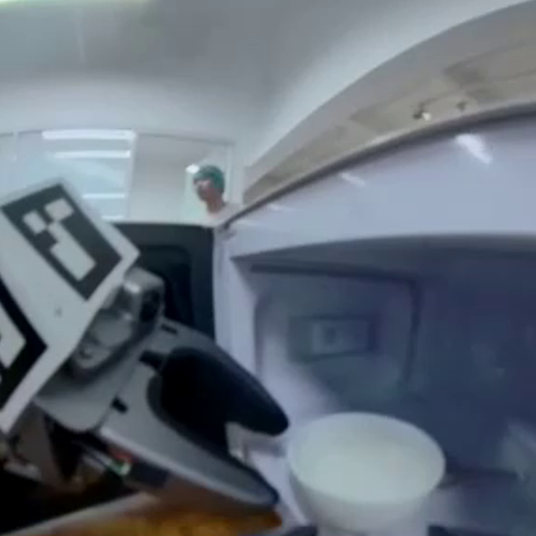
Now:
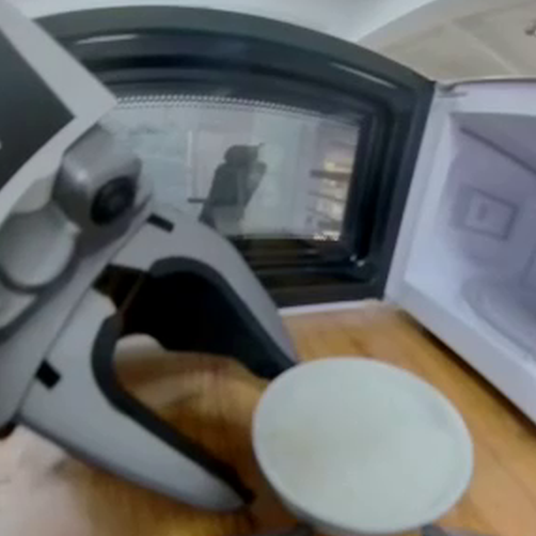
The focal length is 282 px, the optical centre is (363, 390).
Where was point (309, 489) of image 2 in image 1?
moved
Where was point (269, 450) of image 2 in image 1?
moved
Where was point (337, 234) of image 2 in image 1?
hidden
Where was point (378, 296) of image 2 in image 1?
hidden
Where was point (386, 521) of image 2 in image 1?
moved
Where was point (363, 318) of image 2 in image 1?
hidden
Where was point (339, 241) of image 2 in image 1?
hidden
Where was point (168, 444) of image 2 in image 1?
on the gripper
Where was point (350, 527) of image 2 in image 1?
moved
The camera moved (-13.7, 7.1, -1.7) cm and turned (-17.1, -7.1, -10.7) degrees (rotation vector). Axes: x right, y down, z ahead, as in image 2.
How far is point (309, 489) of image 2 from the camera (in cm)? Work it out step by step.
Match in image 1: it moved, so can't triangulate
Depth ≈ 10.9 cm
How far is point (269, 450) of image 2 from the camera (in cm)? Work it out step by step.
Match in image 1: it moved, so can't triangulate
Depth ≈ 11.4 cm
